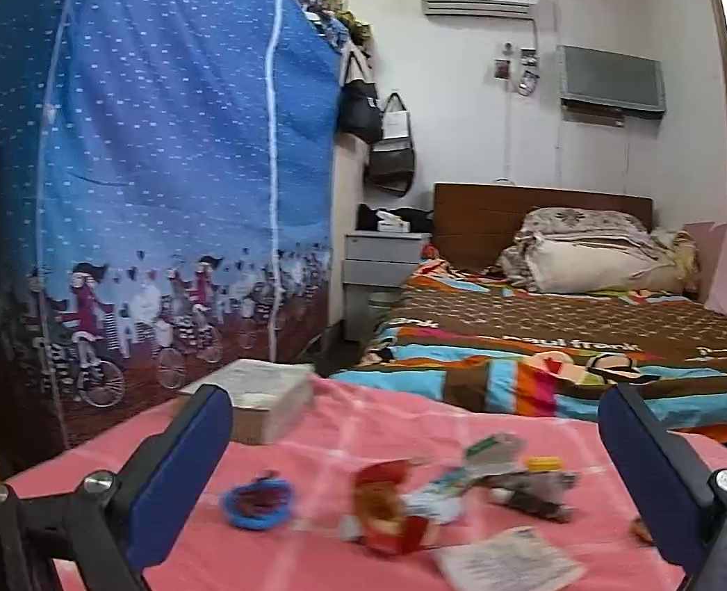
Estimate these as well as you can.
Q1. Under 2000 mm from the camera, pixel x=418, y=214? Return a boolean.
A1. false

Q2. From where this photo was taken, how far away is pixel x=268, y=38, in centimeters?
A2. 113.4 cm

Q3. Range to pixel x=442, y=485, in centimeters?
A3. 27.7 cm

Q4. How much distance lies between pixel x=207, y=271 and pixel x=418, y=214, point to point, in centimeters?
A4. 174.5 cm

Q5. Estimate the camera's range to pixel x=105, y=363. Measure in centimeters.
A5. 68.2 cm

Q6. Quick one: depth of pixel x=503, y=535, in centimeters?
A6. 21.1 cm

